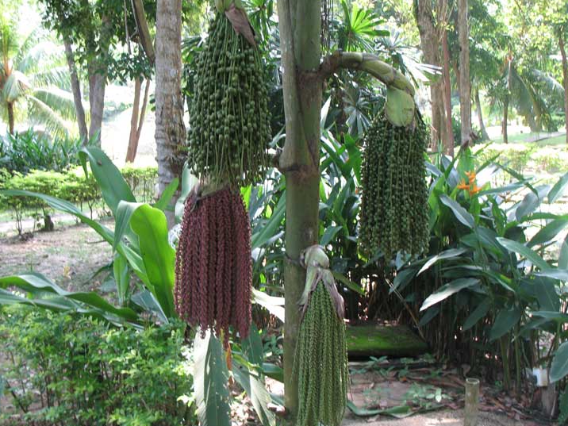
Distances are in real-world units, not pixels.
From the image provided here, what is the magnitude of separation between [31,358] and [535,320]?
2783mm

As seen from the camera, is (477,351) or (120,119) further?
(120,119)

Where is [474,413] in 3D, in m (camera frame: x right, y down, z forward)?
(0.75, 0.78, 2.27)

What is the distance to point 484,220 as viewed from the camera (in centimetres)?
402

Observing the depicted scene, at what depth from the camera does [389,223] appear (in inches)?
65.2

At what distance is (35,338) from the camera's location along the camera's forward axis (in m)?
2.94

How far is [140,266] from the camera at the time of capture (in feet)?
11.1

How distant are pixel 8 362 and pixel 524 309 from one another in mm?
3452

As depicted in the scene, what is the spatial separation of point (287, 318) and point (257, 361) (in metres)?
1.30

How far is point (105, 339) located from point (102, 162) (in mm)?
1116

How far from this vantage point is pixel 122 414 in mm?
2740

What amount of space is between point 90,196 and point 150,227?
8020 mm

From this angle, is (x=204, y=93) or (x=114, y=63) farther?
(x=114, y=63)

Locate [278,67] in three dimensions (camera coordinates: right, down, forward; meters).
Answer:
(-0.06, -1.70, 6.83)

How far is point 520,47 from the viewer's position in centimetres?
2166

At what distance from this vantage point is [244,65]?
4.60 ft

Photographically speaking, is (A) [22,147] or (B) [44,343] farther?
(A) [22,147]

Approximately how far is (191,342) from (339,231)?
164 cm

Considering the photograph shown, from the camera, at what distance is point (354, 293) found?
4.66 m

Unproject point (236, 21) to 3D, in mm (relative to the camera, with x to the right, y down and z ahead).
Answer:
(-113, -460, 1402)

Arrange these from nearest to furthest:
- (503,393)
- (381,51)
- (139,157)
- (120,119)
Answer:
(503,393)
(381,51)
(139,157)
(120,119)

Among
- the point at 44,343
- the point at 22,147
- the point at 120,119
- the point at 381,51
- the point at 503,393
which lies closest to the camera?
the point at 44,343

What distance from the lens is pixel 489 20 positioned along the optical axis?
69.1 feet
